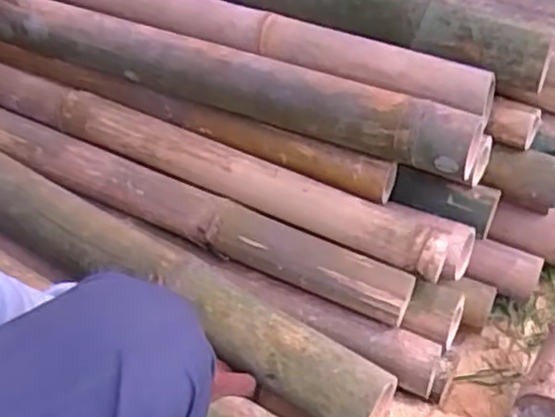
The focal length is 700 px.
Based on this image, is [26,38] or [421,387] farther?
[26,38]

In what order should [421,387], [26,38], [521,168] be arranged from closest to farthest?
[421,387]
[521,168]
[26,38]

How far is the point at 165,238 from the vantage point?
78.0cm

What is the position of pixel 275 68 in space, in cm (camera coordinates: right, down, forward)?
(-0.1, -15.2, 76.0)

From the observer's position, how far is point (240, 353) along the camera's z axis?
66.0cm

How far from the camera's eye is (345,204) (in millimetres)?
720

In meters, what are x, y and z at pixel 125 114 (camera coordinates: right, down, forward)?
(-0.173, -0.109, 0.821)

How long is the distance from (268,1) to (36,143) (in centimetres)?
31.8

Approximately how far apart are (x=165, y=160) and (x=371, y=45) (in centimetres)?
26.6

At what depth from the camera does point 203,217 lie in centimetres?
76.1

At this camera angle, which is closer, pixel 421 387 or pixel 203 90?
pixel 421 387

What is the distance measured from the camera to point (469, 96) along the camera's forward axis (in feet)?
2.307

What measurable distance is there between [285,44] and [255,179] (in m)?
0.163

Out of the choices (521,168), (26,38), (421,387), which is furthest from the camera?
(26,38)

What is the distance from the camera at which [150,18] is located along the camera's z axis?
855mm

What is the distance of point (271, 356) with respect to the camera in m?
0.653

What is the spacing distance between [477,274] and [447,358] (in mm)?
134

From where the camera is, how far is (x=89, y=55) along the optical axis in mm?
844

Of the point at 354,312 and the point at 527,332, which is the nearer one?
the point at 354,312

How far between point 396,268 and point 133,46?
387 millimetres

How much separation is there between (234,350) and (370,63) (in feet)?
1.113

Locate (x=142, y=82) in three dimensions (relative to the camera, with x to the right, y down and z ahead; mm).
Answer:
(-156, -147, 830)

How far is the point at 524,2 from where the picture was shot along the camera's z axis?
1121 millimetres
